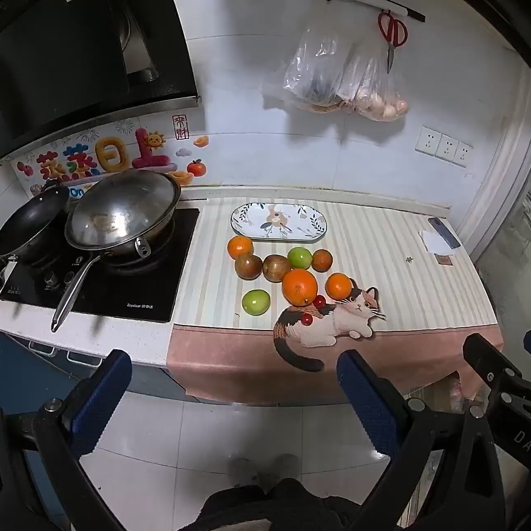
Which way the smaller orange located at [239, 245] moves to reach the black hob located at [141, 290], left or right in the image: left.
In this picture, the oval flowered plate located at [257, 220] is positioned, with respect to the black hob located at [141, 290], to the right.
